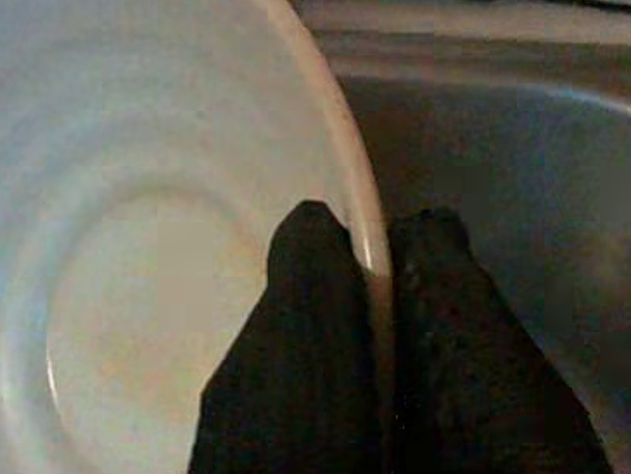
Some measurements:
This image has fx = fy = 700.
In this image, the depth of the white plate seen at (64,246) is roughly 15.7 cm.
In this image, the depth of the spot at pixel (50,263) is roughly 15.9 cm.
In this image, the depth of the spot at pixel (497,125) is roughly 33.4 cm.
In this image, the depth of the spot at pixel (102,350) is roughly 15.0 cm.
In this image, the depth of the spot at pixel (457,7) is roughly 38.1 cm.
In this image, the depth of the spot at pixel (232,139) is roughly 12.8 cm.
